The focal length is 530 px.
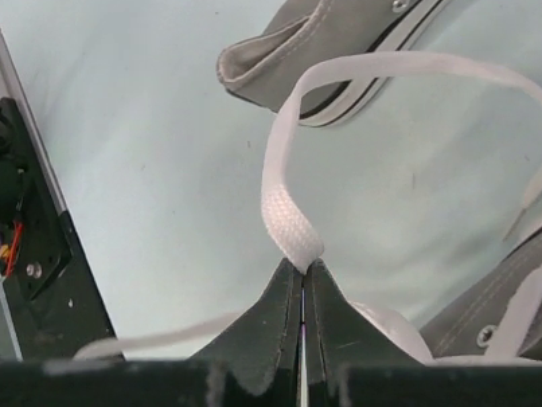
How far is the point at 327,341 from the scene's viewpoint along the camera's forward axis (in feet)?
0.284

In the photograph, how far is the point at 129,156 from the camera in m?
0.418

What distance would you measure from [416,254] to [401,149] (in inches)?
2.15

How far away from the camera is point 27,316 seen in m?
0.490

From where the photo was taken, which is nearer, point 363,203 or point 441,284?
point 441,284

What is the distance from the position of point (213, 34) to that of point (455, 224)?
0.713ft

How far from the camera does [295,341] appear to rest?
90 mm

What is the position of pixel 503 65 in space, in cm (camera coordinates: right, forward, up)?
(10.8, 23.7, 6.4)

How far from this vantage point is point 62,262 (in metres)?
0.454

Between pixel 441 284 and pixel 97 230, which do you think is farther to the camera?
pixel 97 230

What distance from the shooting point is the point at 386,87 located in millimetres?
277

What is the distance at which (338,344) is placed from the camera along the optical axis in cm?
8.5

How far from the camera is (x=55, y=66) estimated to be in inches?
20.05

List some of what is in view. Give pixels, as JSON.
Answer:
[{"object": "looping lace", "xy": [281, 171]}]

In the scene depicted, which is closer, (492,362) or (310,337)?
(310,337)

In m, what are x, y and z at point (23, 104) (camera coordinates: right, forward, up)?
(-0.244, 0.536, 0.098)

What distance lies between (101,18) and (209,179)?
0.208 m

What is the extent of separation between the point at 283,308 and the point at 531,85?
18.5 cm
